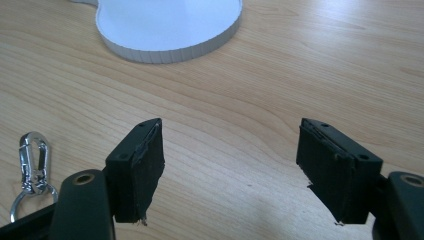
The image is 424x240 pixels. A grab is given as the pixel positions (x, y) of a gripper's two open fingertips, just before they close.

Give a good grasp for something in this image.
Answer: [[19, 171], [62, 160]]

